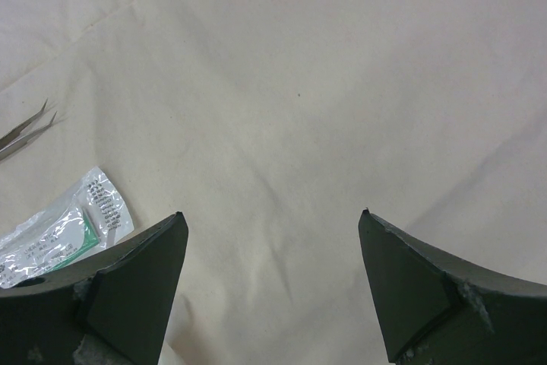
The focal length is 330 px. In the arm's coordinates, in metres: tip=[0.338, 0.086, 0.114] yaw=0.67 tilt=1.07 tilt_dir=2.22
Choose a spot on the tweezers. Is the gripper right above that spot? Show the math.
Tweezers: pixel (12, 142)
Spot straight below the gripper: (269, 230)
Gap right in the image ~ -0.204 m
Gap up in the image ~ 0.069 m
Image right, in the arm's axes = (cos(yaw), sin(yaw)) = (cos(0.67), sin(0.67)) = (0.784, 0.621)
Image up, in the arm's axes = (-sin(yaw), cos(yaw)) = (-0.621, 0.784)
Move = gap right * image right + gap up * image up = -0.204 * (0.784, 0.621) + 0.069 * (-0.621, 0.784) = (-0.203, -0.073) m
Target = tip + move = (0.338, 0.086) + (-0.203, -0.073) = (0.135, 0.013) m
Length of the move = sqrt((-0.203)**2 + (-0.073)**2) = 0.216 m
Lined up (within 0.02 m)? 0.216 >= 0.02, so no
